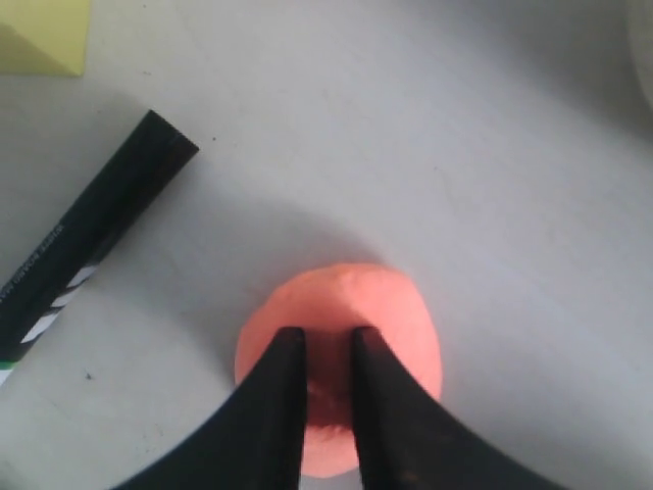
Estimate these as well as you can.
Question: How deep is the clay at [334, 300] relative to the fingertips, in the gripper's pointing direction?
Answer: 0.6 centimeters.

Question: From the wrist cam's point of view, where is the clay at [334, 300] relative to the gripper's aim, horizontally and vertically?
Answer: 0.1 centimeters right; 1.4 centimeters up.

